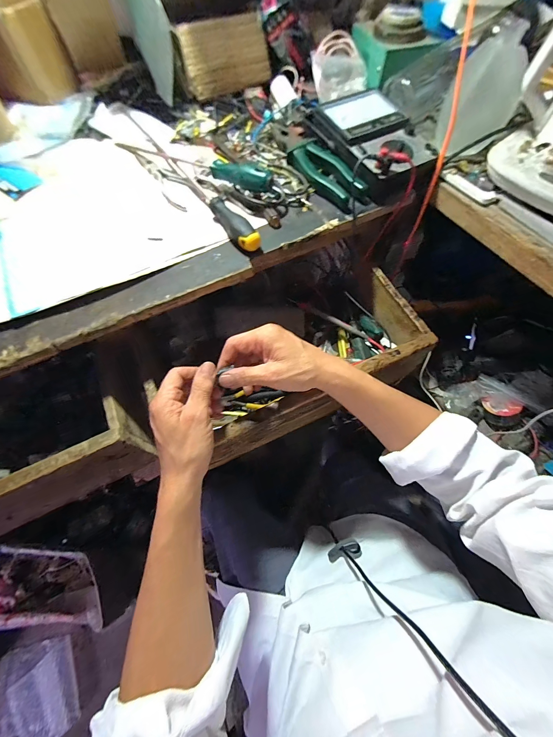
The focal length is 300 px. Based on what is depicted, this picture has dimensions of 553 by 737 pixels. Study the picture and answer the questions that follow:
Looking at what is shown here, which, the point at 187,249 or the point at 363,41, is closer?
the point at 187,249

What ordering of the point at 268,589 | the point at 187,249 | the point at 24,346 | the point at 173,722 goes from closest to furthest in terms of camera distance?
the point at 173,722
the point at 24,346
the point at 187,249
the point at 268,589

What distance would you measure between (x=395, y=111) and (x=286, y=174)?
0.608 feet

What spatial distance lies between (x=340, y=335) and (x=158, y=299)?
0.987 ft

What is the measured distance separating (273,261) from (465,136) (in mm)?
317

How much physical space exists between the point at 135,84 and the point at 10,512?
73.9 centimetres

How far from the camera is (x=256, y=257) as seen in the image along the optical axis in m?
0.385

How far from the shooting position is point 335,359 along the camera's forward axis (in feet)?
1.136

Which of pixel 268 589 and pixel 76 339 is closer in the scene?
pixel 76 339

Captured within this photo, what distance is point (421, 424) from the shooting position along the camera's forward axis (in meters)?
0.341

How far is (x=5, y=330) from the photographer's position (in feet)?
1.100

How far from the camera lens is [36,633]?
87.9 cm

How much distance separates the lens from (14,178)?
454 millimetres

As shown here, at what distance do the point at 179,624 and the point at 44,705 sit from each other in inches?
36.62

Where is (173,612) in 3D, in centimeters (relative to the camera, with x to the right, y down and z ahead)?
(-9.7, 22.9, 27.9)

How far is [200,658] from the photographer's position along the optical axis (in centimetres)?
28.1

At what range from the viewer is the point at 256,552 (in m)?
0.517

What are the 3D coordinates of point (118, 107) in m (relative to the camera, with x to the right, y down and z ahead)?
(-0.268, -0.444, 0.506)

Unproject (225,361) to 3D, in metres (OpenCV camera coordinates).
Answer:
(-0.061, -0.009, 0.355)

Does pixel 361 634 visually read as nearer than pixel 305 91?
Yes

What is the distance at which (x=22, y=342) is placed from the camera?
33.3cm

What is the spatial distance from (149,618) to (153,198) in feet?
1.645

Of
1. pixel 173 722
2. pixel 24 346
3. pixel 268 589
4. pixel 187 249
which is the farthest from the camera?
pixel 268 589
